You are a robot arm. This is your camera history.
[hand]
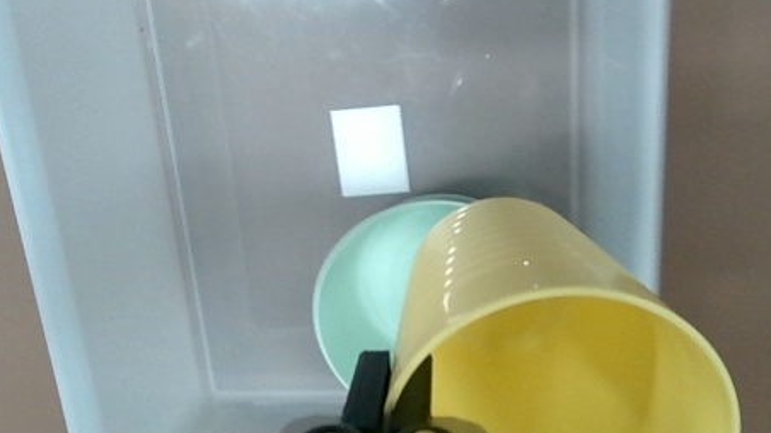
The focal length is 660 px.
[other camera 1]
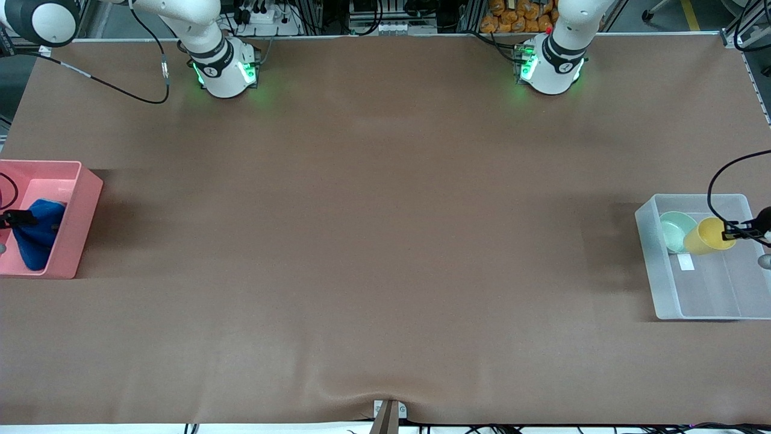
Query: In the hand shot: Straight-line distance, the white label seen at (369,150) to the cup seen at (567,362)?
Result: about 16.9 cm
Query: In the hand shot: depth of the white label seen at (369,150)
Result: about 34.2 cm
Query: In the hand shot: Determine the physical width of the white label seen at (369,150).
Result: about 3.6 cm
